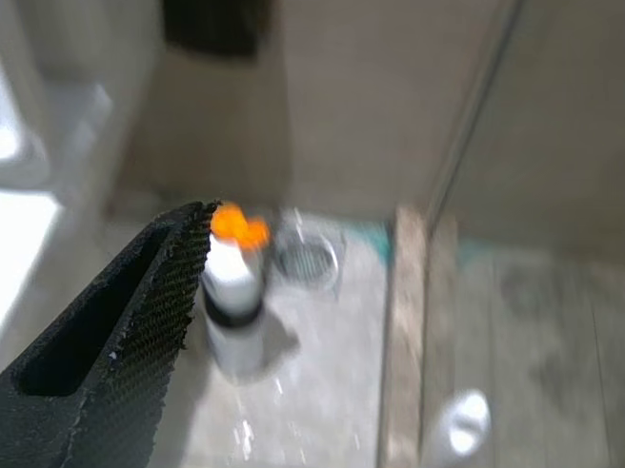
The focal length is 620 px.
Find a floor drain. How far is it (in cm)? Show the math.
Position in the image: (305, 261)
Edge pixels: (274, 262), (336, 262)
Apparent size = 336 − 274 = 62 px
Real size ≈ 8.7 cm
Depth = focal length × real size / apparent size = 620 × 8.7 / 62 = 87.0 cm
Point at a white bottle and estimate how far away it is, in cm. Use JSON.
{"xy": [232, 277], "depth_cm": 57.1}
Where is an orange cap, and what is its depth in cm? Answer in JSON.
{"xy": [232, 224], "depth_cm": 57.6}
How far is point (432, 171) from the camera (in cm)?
74.6
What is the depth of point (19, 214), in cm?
36.1
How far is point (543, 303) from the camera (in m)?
0.850
